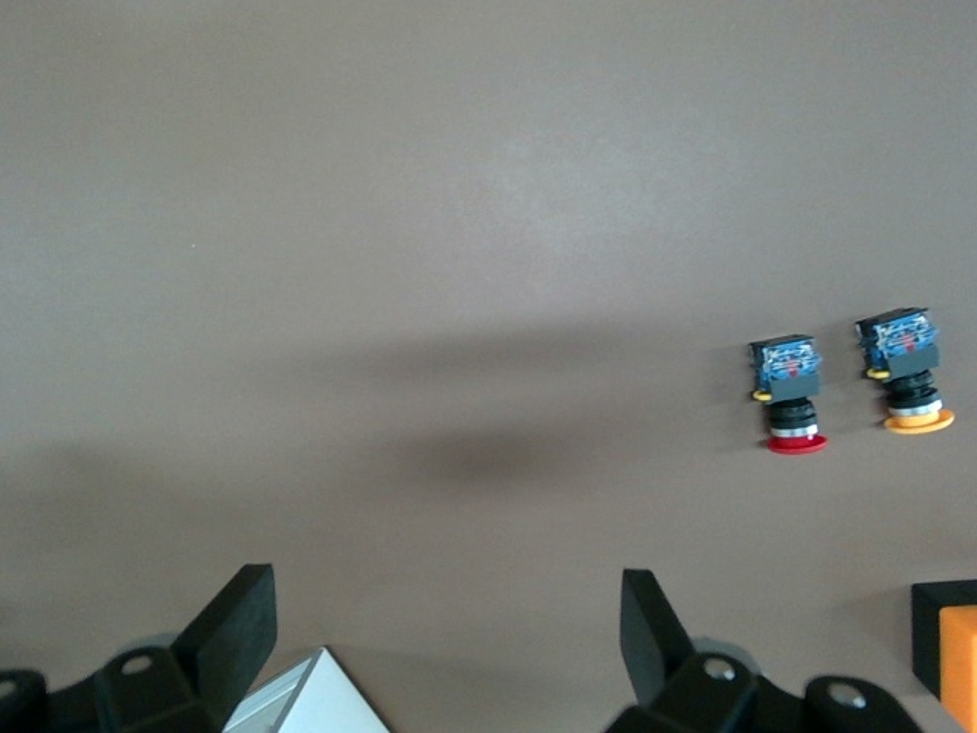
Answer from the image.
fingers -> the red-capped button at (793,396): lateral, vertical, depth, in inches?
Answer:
To touch the red-capped button at (793,396), the robot must shift its gripper 8.4 inches right, 0.6 inches up and 9.1 inches forward.
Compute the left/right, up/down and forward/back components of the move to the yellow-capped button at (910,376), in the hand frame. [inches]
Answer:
Expressed in the hand's own frame, the displacement to the yellow-capped button at (910,376) is 11.5 inches right, 1.1 inches up and 9.0 inches forward.
